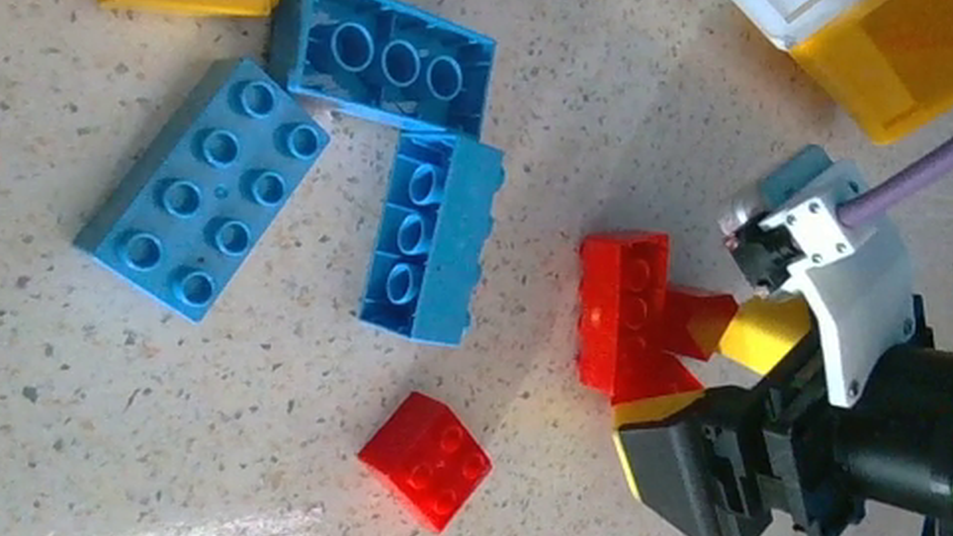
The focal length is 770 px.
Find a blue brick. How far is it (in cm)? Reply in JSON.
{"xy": [202, 194], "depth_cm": 19.0}
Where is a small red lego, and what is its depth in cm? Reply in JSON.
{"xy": [422, 453], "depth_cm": 25.9}
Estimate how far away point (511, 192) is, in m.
0.29
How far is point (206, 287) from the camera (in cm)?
19.7
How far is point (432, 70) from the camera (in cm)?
23.4
